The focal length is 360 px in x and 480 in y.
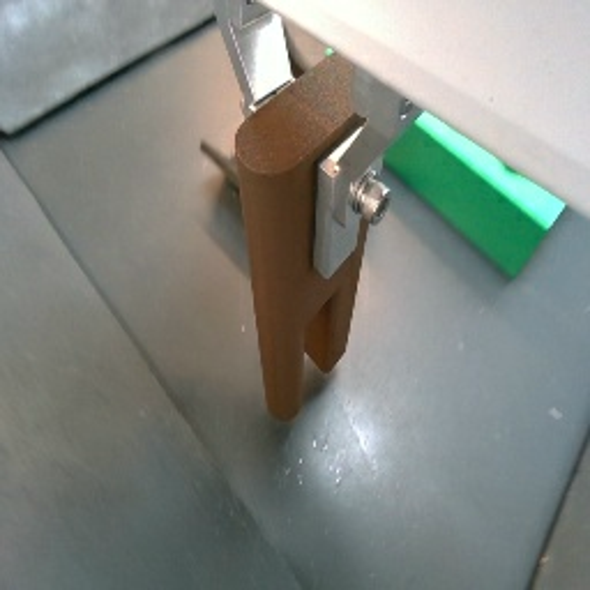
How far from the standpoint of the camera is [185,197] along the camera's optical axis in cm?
33.1

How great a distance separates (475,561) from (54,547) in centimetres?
22.2

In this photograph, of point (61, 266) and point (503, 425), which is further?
point (61, 266)

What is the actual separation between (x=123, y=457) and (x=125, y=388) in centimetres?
4.2

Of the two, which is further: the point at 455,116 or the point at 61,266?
the point at 61,266

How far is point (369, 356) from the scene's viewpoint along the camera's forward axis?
268mm

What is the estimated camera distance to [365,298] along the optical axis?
11.37 inches

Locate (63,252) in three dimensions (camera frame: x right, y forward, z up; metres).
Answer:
(-0.178, 0.282, 0.025)

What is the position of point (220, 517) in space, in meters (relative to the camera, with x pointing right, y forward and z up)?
(-0.038, 0.199, -0.093)

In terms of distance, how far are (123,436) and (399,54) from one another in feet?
0.639

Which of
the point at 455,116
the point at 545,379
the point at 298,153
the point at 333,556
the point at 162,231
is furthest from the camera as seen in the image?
the point at 162,231

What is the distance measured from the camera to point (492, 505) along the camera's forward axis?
0.226 m

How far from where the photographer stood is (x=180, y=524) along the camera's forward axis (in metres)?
0.183

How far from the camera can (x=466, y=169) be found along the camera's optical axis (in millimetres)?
289

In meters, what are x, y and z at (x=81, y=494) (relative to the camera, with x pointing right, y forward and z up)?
(-0.096, 0.165, -0.069)

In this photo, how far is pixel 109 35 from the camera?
0.394m

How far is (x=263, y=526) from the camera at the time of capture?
21.9cm

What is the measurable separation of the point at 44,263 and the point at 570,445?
0.384 meters

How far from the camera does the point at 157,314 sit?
0.278 m

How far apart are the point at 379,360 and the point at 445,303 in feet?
0.234

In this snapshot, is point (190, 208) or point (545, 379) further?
point (190, 208)

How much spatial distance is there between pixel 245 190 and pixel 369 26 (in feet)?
0.182

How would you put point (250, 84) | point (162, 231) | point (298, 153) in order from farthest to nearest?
point (162, 231) > point (250, 84) > point (298, 153)
